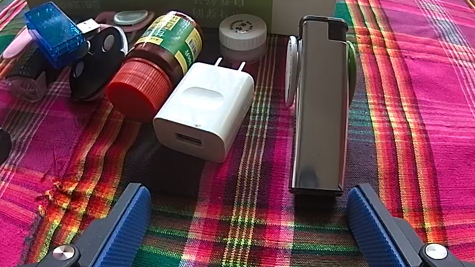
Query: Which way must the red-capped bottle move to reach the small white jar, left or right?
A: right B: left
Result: A
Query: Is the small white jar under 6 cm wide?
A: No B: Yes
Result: B
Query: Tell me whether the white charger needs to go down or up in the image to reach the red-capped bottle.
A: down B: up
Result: B
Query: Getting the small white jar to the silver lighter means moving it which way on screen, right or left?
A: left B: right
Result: B
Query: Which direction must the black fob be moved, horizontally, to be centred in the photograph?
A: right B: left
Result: A
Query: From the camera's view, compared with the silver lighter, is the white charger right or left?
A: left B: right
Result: A
